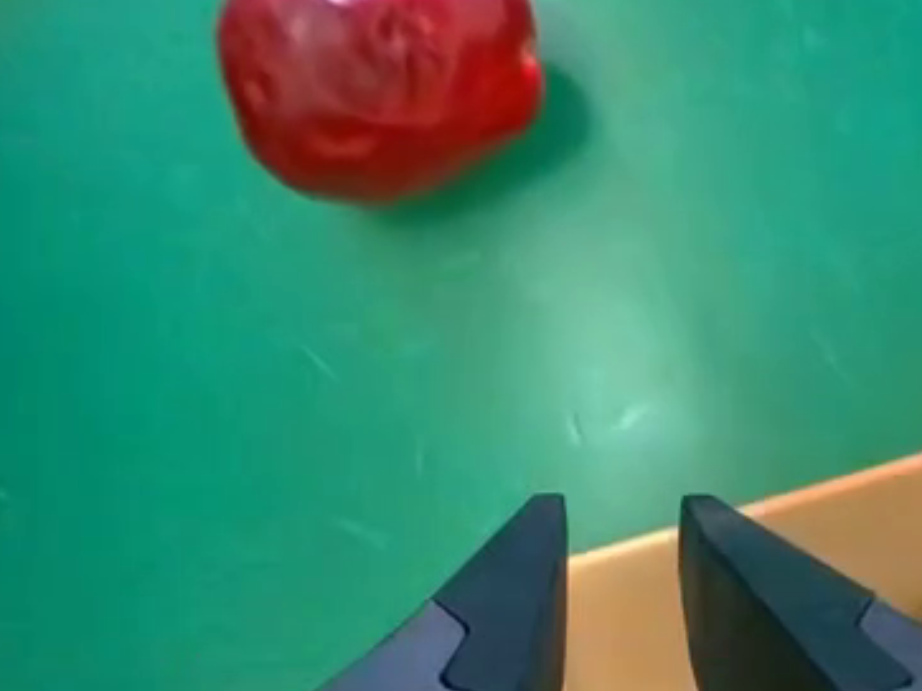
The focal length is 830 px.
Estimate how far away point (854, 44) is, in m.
0.231
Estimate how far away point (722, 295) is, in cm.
23.8
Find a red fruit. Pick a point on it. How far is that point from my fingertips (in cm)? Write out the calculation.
Where the fingertips would meet: pixel (648, 547), depth: about 10.9 cm
Red fruit: pixel (382, 74), depth: about 20.2 cm
Forward = object depth - fingertip depth = 20.2 - 10.9 = 9.3 cm
Right of the fingertips: about -5.6 cm
Down from the fingertips: about -10.0 cm
Total distance = sqrt(forward^2 + right^2 + down^2) = sqrt(9.3^2 + (-5.6)^2 + (-10.0)^2) = 14.8 cm
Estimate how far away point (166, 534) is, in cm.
28.6
